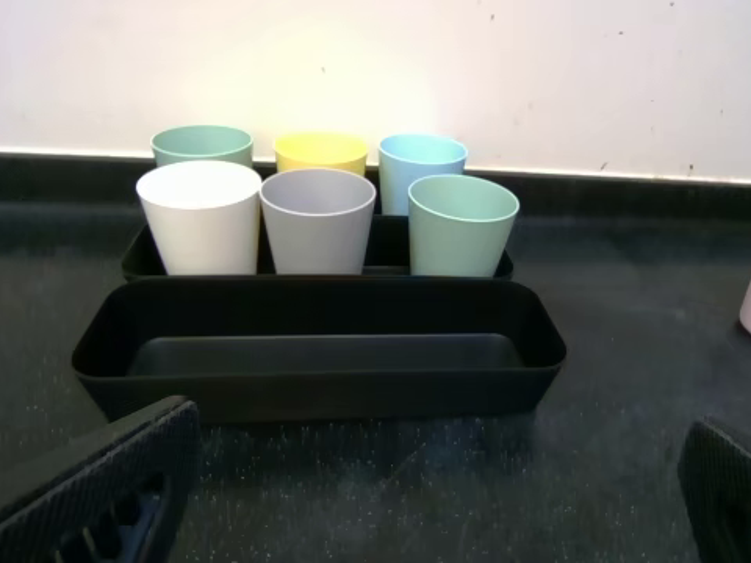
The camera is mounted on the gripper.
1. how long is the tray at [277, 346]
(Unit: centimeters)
26.1 centimeters
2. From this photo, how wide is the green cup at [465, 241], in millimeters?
69 millimeters
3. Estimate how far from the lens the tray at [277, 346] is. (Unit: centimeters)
33.1 centimeters
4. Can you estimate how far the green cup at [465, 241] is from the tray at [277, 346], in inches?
5.5 inches
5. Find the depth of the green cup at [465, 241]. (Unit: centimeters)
33.5 centimeters
